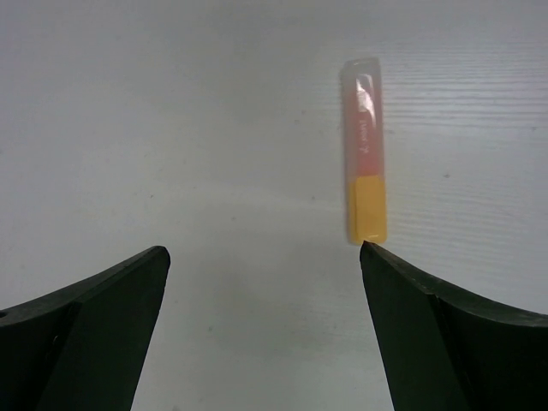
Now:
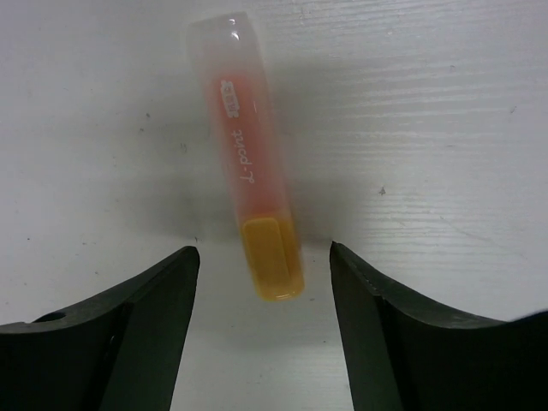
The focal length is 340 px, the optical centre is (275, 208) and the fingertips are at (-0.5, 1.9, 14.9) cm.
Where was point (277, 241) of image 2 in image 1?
[377, 194]
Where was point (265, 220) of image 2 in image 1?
[370, 178]
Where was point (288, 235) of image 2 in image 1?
[383, 193]
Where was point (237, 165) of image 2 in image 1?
[358, 141]
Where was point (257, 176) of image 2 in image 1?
[369, 149]
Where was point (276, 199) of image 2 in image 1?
[379, 167]
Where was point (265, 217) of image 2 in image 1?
[370, 177]
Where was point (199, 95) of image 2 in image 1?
[339, 102]
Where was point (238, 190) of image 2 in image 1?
[355, 158]
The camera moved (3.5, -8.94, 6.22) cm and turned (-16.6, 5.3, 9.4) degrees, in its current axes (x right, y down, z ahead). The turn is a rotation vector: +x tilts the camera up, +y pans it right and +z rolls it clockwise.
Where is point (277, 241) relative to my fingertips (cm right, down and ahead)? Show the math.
Same point in image 1: (377, 194)
Lens distortion: small
With the camera's turn undone = (377, 194) rotated by (16.6, -5.3, -9.4) degrees = (337, 78)
Shift in y = 78 - 241 = -163 px
Pixels from centre = 78 - 208 = -130 px
Depth = (focal length * move down - pixels from centre * move ahead) / shift = (340 * (-8.94) - (-130) * 6.22) / (-163) = (-3039.6 - (-808.6)) / (-163) = -2231 / (-163) = 13.7 cm
Right of the camera = (x - centre x) * depth / focal length = (277 - 275) * 13.7 / 340 = 0.1 cm
Down from the camera = (y - centre y) * depth / focal length = (241 - 208) * 13.7 / 340 = 1.3 cm
From the fingertips = (right, down, depth) - fingertips = (0.1, 1.3, 13.7) - (-0.5, 1.9, 14.9) = (0.6, -0.6, -1.2) cm
Would the fingertips close on that exact spot? maybe
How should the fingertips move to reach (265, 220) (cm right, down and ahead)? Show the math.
Same point in image 1: (370, 178)
Lens distortion: small
With the camera's turn undone = (370, 178) rotated by (16.6, -5.3, -9.4) degrees = (328, 61)
Shift in y = 61 - 220 = -159 px
Pixels from centre = 61 - 208 = -147 px
Depth = (focal length * move down - pixels from centre * move ahead) / shift = (340 * (-8.94) - (-147) * 6.22) / (-159) = (-3039.6 - (-914.34)) / (-159) = -2125.26 / (-159) = 13.4 cm
Right of the camera = (x - centre x) * depth / focal length = (265 - 275) * 13.4 / 340 = -0.4 cm
Down from the camera = (y - centre y) * depth / focal length = (220 - 208) * 13.4 / 340 = 0.5 cm
From the fingertips = (right, down, depth) - fingertips = (-0.4, 0.5, 13.4) - (-0.5, 1.9, 14.9) = (0.1, -1.4, -1.5) cm
Would the fingertips close on that exact spot? no
